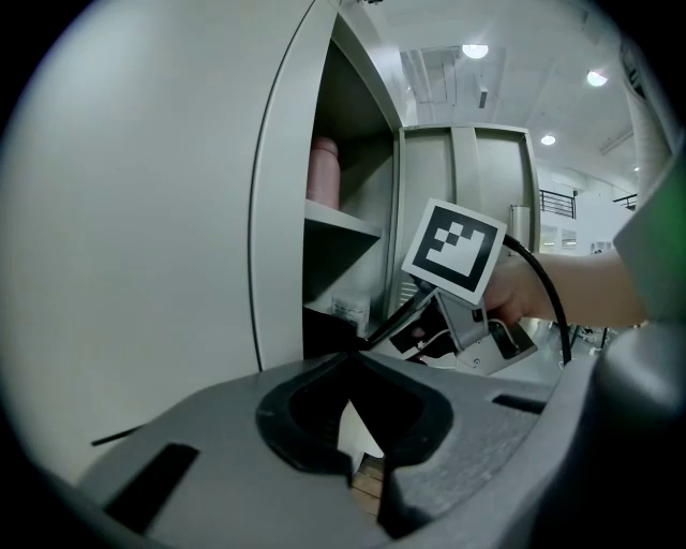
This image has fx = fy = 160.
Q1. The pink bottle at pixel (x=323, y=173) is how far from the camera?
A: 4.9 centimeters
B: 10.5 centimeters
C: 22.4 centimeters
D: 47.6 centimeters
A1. C: 22.4 centimeters

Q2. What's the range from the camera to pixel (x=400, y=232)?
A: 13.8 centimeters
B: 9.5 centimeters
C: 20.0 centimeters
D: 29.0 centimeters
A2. D: 29.0 centimeters

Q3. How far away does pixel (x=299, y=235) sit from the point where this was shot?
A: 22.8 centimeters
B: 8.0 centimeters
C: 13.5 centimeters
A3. B: 8.0 centimeters

